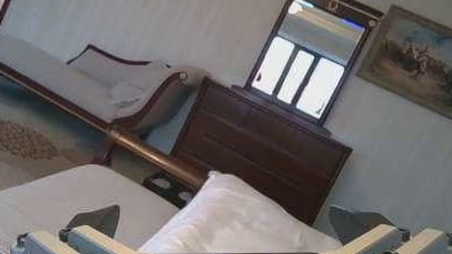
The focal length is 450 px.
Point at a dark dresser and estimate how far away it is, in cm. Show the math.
Position in the image: (239, 133)
Endpoints: (191, 114), (332, 184)
Span in pixels = sqrt((332 - 191)^2 + (184 - 114)^2) = 157 px
True span ≈ 112.2 cm
Distance = focal length * true span / span in pixels = 450 * 112.2 / 157 = 321.6 cm
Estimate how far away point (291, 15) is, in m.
3.628
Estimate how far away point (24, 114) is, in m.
3.421
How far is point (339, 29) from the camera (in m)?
3.556
